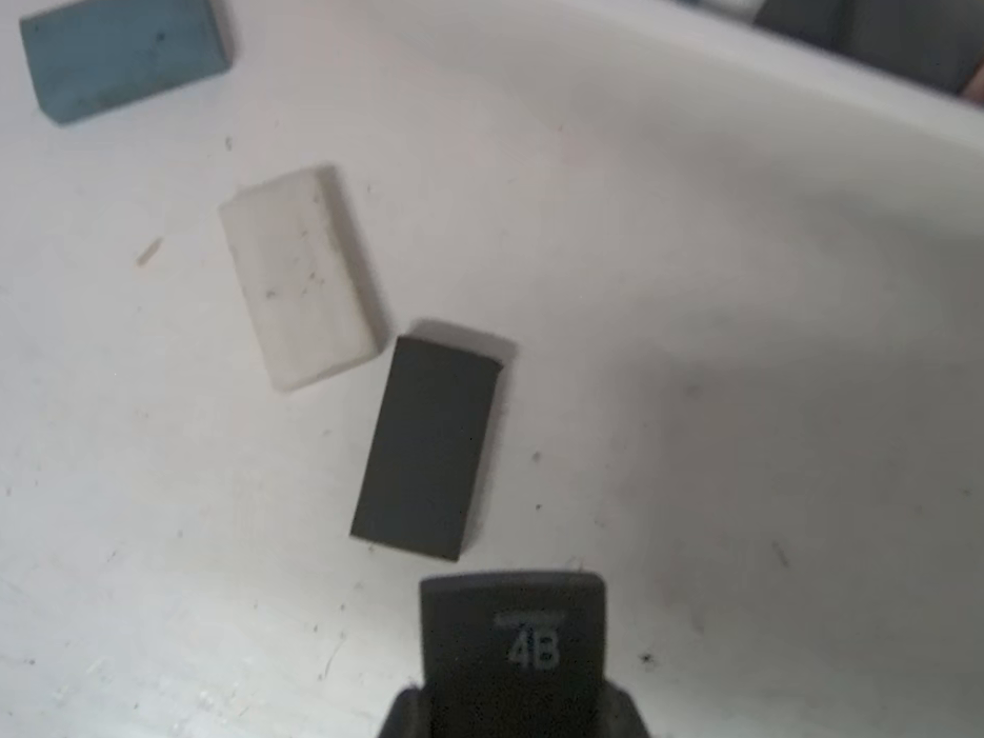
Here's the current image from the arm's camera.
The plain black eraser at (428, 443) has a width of 1 in.
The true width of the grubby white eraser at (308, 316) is 1 in.
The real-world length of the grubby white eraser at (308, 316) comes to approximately 2 in.
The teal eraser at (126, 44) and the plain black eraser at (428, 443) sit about 5 in from each other.
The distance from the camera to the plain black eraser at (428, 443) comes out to 6 in.
